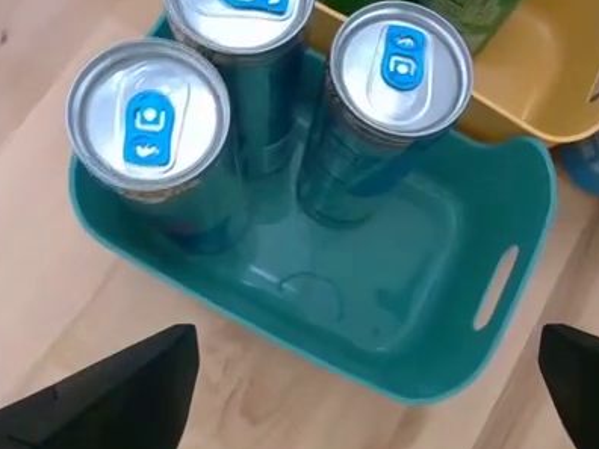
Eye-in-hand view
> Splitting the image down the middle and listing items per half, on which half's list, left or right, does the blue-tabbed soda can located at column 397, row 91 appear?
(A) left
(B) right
(B)
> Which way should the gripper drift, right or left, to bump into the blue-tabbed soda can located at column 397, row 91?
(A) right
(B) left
(A)
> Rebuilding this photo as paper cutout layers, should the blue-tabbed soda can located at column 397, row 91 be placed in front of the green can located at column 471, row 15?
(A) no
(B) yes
(B)
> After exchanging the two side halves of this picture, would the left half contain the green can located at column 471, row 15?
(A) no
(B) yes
(B)
